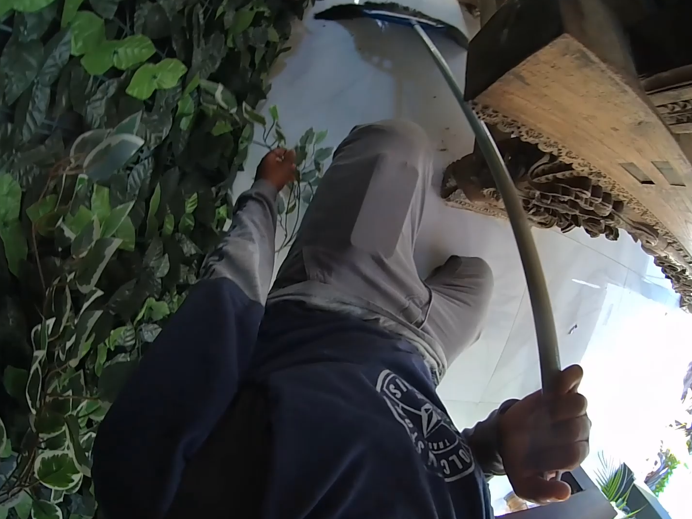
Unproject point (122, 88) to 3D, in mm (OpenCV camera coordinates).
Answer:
(-241, -193, 218)

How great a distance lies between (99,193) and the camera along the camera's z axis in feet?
0.830

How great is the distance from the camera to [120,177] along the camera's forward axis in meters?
0.288

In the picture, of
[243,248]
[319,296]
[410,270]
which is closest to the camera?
[243,248]

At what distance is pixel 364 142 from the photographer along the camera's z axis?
427mm

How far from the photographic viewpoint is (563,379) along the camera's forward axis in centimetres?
16.3

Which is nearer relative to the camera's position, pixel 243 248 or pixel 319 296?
pixel 243 248

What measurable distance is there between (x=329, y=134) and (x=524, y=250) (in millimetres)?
574

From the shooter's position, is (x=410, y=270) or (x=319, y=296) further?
(x=410, y=270)

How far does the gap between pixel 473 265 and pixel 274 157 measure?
0.495 metres

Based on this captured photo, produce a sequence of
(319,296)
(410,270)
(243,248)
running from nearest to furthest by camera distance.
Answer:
(243,248) → (319,296) → (410,270)

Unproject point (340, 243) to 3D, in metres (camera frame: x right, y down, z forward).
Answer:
(-0.007, -0.022, 0.406)

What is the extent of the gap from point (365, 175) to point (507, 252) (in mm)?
619

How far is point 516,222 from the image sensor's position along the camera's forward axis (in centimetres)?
24.9

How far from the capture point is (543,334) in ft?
0.652

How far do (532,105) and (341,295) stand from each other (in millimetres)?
328

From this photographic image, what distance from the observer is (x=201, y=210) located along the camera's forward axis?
0.568 metres

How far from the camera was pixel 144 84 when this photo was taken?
252 mm

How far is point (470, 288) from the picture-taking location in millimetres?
590

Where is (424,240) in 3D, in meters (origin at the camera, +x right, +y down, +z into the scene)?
(0.202, -0.049, 0.748)

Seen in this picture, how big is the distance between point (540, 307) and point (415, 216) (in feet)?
0.899

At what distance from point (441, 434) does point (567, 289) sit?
0.896m
